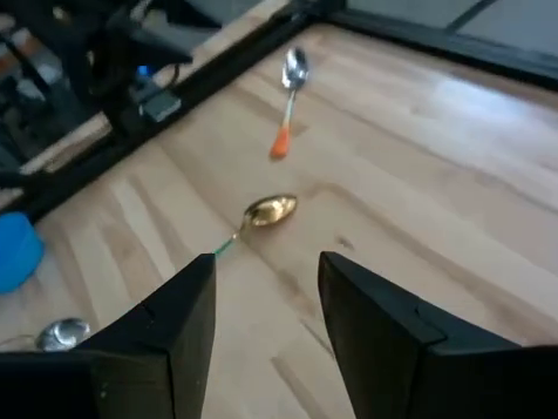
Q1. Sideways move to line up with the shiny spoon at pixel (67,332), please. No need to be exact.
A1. 20 centimetres to the left or so.

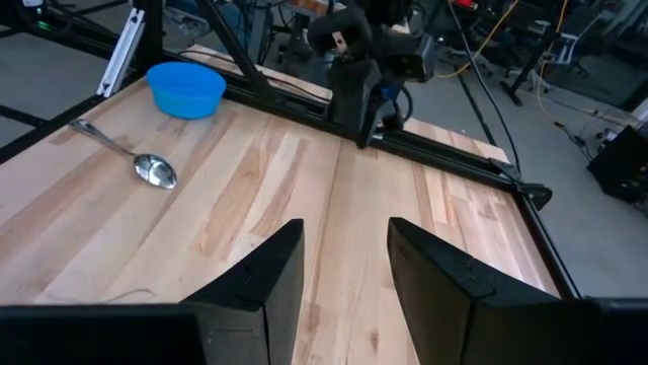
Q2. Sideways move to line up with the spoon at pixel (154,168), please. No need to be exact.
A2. 22 centimetres to the left or so.

